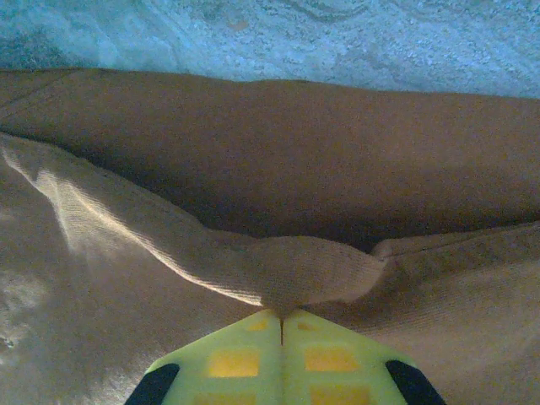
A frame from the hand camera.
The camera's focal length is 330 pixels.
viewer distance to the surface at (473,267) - 0.121 meters
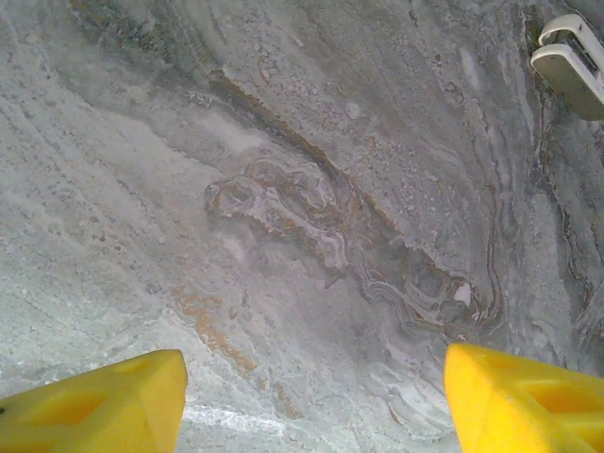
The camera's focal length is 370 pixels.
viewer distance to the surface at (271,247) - 0.223 meters
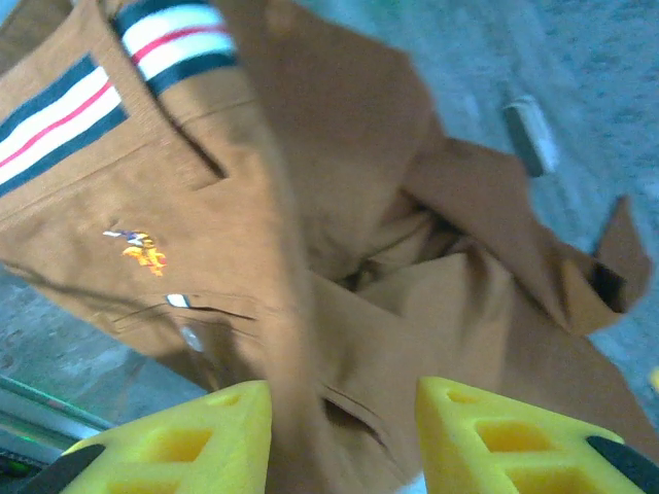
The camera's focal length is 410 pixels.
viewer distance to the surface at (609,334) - 0.637 meters
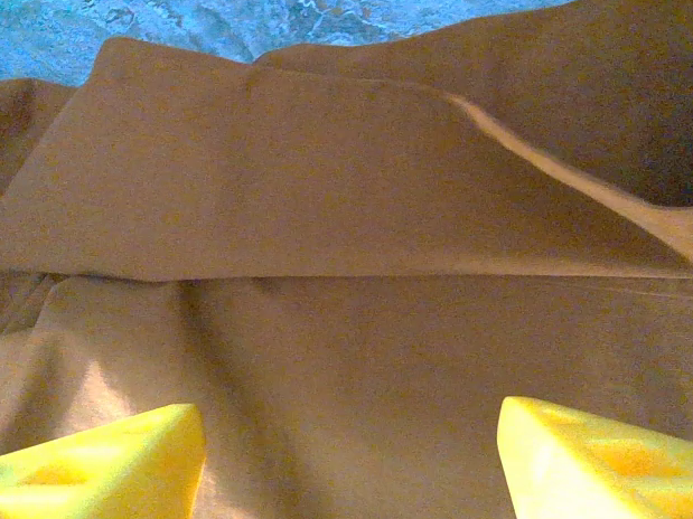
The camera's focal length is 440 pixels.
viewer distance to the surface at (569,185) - 0.183 meters
